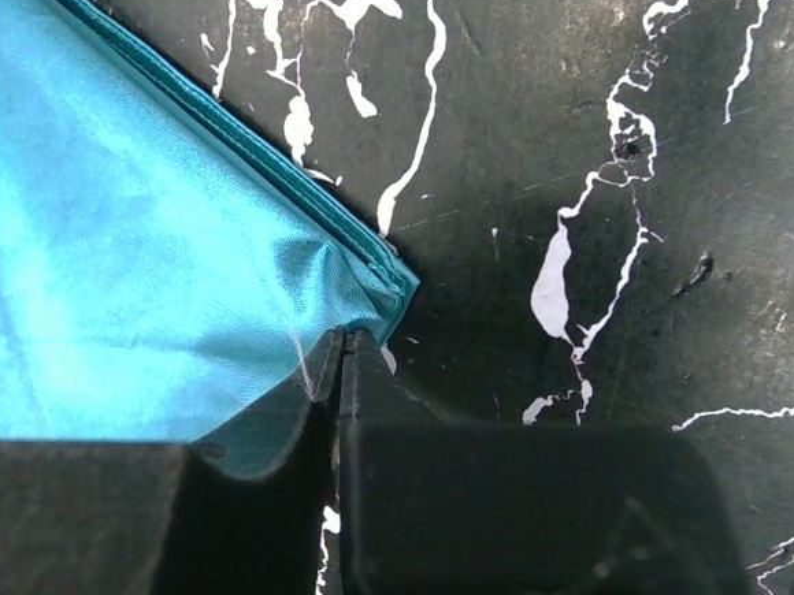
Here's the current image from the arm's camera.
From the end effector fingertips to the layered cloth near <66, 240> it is 0.114 m.
